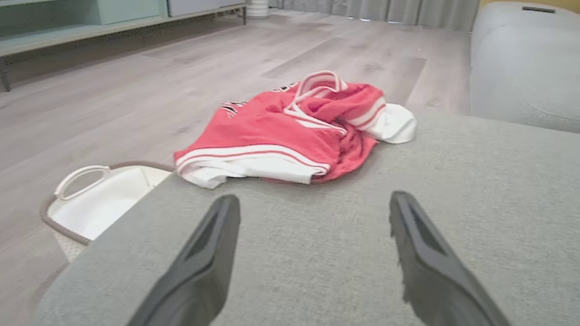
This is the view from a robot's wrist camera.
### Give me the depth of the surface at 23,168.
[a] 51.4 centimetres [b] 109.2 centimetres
[b] 109.2 centimetres

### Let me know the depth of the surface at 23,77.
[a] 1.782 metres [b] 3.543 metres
[a] 1.782 metres

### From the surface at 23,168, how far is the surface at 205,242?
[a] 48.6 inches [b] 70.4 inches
[a] 48.6 inches

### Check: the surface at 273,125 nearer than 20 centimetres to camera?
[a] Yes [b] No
[b] No

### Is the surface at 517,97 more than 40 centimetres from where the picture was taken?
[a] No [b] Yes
[b] Yes

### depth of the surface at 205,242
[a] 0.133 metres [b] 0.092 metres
[b] 0.092 metres

